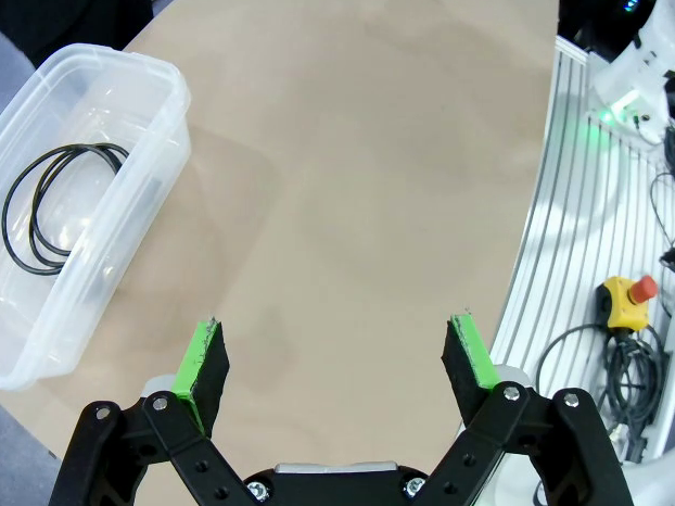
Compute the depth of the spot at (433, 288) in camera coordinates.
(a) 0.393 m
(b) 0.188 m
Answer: a
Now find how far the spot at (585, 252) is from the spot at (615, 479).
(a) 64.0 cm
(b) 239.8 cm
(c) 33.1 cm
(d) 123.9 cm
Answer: a
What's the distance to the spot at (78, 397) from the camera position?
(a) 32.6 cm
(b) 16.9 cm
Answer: a
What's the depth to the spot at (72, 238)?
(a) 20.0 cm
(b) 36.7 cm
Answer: b
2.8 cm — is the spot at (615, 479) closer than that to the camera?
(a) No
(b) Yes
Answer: a
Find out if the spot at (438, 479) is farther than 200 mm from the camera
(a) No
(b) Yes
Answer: a
